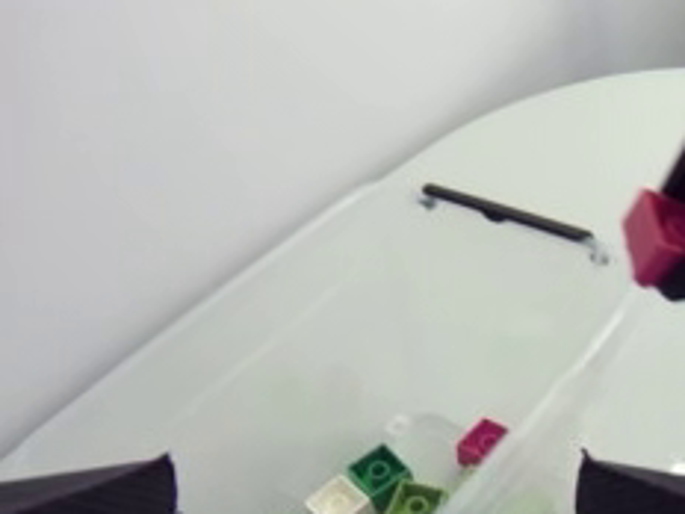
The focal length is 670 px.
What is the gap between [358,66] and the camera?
0.728m

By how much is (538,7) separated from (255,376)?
772mm

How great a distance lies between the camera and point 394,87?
77.3 cm

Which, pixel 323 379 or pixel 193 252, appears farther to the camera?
pixel 193 252

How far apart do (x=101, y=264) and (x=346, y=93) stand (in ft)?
1.066

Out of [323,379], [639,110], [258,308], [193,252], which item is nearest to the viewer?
[258,308]

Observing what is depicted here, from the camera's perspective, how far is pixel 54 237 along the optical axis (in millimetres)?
549

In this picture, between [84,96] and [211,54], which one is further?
[211,54]

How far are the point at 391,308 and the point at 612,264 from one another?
0.163m

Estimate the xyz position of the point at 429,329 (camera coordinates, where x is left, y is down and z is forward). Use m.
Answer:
(-0.058, 0.048, 0.445)

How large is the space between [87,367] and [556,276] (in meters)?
0.454

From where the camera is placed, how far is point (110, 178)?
571mm

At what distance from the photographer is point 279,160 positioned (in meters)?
0.695

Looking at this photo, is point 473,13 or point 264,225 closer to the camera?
point 264,225

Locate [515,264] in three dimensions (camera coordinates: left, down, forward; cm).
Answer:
(-9.4, 0.3, 35.5)

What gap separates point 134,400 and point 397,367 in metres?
0.191

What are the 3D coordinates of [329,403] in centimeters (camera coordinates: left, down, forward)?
(0.9, 9.1, 41.3)

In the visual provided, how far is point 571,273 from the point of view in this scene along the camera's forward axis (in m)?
0.328

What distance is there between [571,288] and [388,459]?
6.91 inches

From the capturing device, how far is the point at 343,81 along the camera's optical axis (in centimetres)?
72.1

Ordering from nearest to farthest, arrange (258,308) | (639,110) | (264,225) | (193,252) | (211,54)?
1. (258,308)
2. (211,54)
3. (193,252)
4. (264,225)
5. (639,110)

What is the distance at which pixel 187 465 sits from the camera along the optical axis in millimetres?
348

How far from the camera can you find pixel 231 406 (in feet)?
1.191
